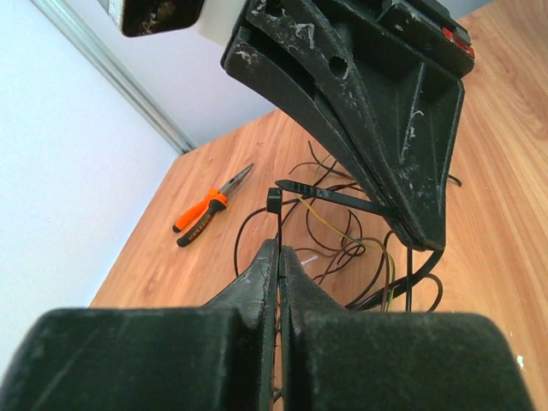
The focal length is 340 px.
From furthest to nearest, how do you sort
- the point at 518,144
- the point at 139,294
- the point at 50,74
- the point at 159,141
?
the point at 159,141, the point at 50,74, the point at 139,294, the point at 518,144

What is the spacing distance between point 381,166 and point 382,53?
52mm

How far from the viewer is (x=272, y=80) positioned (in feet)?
0.485

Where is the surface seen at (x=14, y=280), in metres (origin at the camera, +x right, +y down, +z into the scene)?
(-0.384, 0.104, 0.480)

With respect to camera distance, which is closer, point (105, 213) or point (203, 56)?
point (105, 213)

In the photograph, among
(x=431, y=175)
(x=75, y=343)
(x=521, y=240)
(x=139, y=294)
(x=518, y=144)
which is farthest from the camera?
(x=139, y=294)

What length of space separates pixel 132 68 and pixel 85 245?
0.396 metres

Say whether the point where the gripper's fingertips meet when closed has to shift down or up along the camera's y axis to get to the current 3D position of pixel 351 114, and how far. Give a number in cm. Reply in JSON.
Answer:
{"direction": "up", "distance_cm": 5.6}

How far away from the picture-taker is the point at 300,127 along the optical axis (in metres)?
0.536

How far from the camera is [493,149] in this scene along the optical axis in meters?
0.296

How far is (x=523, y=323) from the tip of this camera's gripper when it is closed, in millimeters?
165

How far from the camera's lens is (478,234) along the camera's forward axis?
0.828ft

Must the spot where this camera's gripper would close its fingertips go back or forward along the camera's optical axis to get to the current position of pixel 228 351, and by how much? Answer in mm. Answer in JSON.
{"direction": "back", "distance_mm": 114}

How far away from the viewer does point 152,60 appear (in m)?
0.694

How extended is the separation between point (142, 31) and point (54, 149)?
546 millimetres

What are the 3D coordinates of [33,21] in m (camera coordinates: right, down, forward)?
(-0.456, -0.347, 0.615)

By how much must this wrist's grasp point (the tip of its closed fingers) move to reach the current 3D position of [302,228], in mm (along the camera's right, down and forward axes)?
(27, 3, 222)

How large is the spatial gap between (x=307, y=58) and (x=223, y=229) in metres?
0.354

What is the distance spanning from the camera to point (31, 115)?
561 millimetres

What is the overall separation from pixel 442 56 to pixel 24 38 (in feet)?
2.390

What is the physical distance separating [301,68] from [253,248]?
0.276m

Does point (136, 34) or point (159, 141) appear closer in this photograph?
point (136, 34)

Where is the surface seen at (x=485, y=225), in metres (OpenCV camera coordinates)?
(0.158, 0.013, 0.254)

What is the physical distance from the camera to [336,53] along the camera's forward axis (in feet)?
0.414

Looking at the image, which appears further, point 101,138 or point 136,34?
point 101,138

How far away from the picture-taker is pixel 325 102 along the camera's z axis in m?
0.144

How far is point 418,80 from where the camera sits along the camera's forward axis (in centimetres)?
14.3
